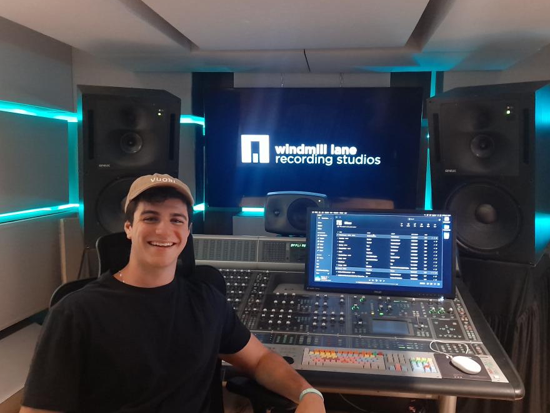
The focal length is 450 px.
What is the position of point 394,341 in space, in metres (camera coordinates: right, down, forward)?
(0.36, 0.41, 1.35)

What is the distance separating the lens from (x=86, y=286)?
44.8 inches

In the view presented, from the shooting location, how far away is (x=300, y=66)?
2459 mm

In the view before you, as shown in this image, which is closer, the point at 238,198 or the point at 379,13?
the point at 379,13

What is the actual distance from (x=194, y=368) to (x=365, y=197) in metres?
1.62

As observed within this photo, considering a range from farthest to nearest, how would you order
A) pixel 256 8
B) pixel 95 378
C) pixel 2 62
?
pixel 2 62
pixel 256 8
pixel 95 378

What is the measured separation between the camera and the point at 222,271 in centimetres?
187

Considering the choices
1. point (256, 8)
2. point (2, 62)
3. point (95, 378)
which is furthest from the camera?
point (2, 62)

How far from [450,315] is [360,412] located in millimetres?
967

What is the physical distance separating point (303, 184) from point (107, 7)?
1345mm

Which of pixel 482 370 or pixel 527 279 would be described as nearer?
pixel 482 370

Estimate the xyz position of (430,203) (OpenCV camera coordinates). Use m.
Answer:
(0.92, -0.02, 2.64)

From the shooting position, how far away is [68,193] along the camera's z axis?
278 cm

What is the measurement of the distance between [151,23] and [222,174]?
0.99 metres

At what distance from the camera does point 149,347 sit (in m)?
1.10

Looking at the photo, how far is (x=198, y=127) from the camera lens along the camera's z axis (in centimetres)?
273

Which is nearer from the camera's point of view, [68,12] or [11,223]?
[68,12]

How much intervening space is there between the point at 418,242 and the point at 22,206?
2.02m

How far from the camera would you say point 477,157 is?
1.80 meters

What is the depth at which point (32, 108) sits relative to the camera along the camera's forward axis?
244 centimetres

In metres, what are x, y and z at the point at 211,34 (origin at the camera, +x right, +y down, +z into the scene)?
(-0.28, -0.76, 1.99)

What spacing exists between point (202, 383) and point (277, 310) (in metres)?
0.42

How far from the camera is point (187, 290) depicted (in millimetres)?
1241
